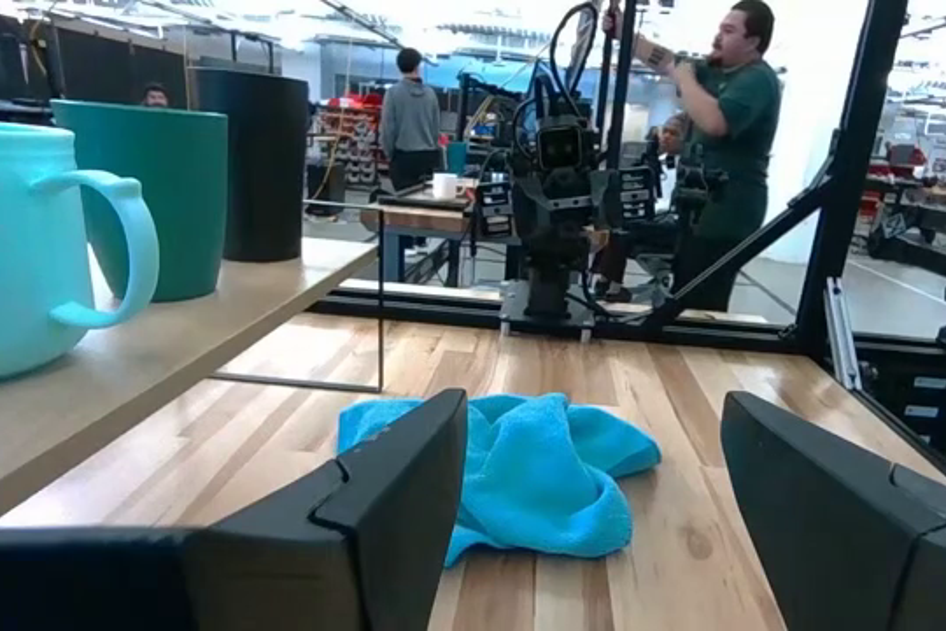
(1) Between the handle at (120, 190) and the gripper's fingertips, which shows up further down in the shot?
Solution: The gripper's fingertips are further down in the shot.
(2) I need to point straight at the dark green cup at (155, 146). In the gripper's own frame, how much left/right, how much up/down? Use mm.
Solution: You'd move 212 mm left and 41 mm up.
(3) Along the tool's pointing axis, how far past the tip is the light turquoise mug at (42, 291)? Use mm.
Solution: About 104 mm along the axis.
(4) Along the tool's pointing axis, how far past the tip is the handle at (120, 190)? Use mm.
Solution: About 107 mm along the axis.
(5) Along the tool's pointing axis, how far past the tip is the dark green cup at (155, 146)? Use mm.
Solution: About 198 mm along the axis.
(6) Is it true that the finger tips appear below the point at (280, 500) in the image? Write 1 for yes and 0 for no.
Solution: 0.
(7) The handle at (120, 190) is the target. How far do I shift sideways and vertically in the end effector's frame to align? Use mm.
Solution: The in-plane displacement from the gripper axis to the handle at (120, 190) amounts to 166 mm left and 31 mm up.
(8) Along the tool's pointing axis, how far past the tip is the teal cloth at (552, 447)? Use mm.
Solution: About 233 mm along the axis.
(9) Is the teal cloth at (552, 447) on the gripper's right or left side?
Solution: Left for the teal cloth at (552, 447).
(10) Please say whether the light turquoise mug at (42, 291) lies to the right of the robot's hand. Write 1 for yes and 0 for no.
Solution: 0
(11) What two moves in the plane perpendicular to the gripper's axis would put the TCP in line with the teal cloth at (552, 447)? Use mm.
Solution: It's 12 mm left and 156 mm down in the gripper's frame.
